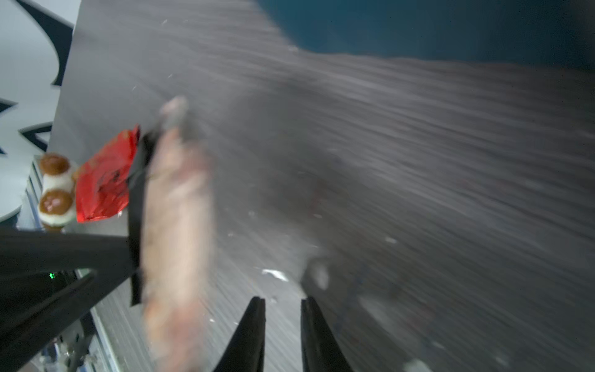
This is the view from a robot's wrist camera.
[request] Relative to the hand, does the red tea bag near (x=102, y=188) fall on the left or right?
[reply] left
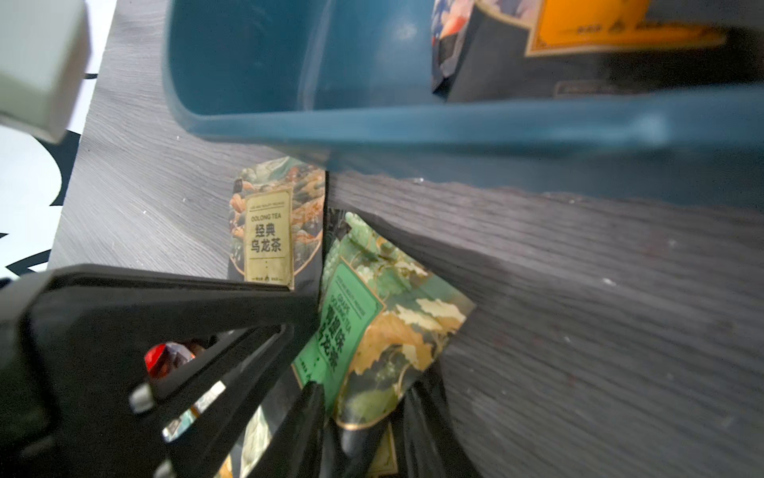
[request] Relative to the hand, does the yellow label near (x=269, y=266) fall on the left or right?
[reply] left
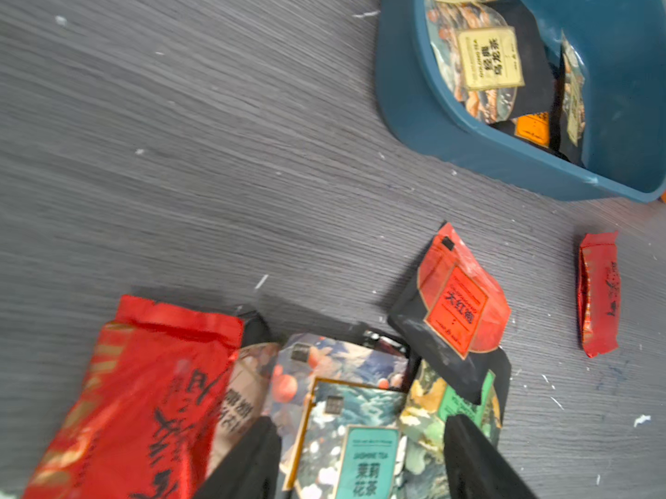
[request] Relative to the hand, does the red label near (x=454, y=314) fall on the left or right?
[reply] right
